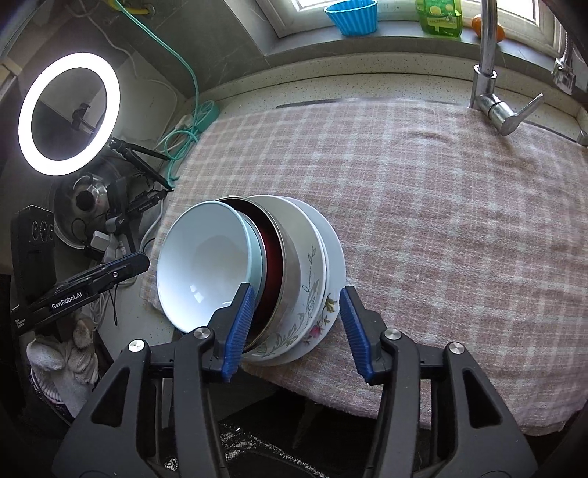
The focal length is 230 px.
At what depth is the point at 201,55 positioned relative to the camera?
42.6 centimetres

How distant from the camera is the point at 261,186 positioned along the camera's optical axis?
33.3cm

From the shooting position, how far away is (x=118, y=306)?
0.468 metres

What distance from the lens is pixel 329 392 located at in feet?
0.667

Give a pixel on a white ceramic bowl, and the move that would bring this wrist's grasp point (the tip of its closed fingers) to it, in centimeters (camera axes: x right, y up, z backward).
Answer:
[202, 265], offset (-8.5, 0.7, -6.4)

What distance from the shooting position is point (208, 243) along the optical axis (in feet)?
0.630

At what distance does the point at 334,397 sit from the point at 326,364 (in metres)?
0.043

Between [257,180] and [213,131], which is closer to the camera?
[257,180]

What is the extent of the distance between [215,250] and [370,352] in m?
0.155

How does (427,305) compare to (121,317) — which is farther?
(121,317)

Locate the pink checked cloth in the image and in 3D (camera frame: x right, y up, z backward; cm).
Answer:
[441,206], at (16.5, 3.0, -21.7)

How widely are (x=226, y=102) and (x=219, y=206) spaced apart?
541 mm

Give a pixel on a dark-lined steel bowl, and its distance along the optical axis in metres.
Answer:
(279,272), 0.163 metres

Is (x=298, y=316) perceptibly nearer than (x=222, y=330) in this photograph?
No

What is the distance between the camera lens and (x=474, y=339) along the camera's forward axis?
15.8 centimetres

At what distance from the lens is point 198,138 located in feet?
1.787

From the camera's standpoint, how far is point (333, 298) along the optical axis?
214mm

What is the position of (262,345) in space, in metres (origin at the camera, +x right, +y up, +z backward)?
(-0.032, -0.110, -0.201)

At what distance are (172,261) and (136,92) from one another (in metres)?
0.623

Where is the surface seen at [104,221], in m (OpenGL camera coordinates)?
(-0.548, 0.032, -0.479)
